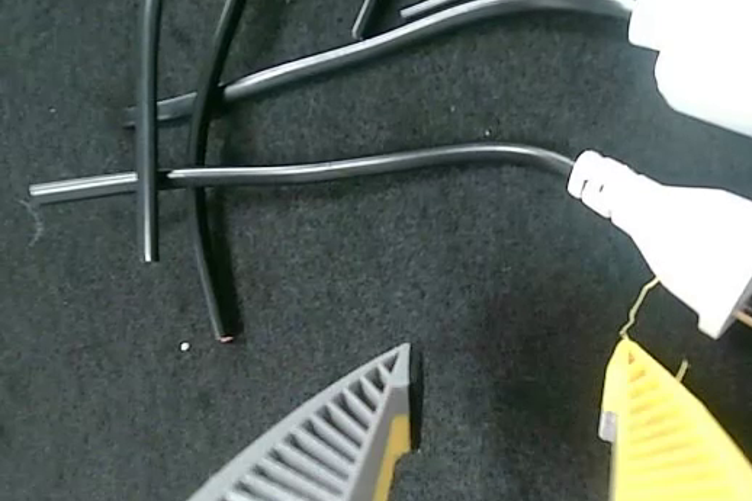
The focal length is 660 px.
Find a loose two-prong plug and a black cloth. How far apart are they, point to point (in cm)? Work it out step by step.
Loose two-prong plug: at (697, 235), depth ≈ 11.1 cm
Black cloth: at (436, 272), depth ≈ 14.2 cm
Gap in the image plane ≈ 4.5 cm
Depth gap = 14.2 - 11.1 = 3.1 cm
Distance = sqrt(gap in the image plane^2 + depth gap^2) = sqrt(4.5^2 + 3.1^2) = 5.5 cm
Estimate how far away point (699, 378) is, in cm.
12.3
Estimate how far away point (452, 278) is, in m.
0.141
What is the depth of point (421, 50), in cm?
14.4
